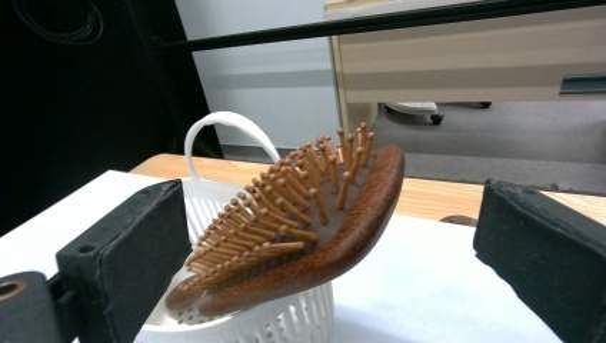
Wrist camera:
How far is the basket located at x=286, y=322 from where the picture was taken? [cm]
It's about 16.4 centimeters away.
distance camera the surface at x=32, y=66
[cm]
Depth: 110.2 centimeters.
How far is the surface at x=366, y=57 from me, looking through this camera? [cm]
About 127.2 centimeters.
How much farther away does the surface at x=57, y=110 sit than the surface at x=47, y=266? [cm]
83.6 centimeters farther.
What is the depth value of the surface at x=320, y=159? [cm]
That's 13.0 centimeters.
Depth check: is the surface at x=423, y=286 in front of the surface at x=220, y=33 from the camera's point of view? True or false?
true
